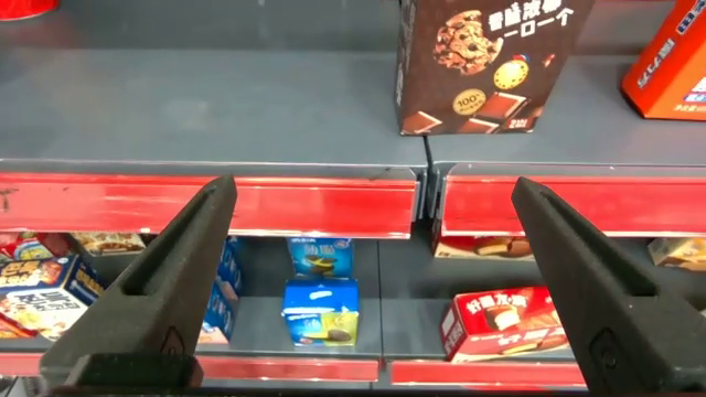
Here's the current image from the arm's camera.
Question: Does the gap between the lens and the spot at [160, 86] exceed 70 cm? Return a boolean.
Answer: False

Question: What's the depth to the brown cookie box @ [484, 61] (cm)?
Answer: 19.6 cm.

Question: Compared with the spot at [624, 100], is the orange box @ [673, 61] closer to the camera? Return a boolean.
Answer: True

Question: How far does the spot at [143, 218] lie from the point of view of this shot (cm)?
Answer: 24.2 cm.

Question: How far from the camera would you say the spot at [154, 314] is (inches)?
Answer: 2.8 in.

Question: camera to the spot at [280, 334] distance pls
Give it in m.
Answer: 0.556 m.

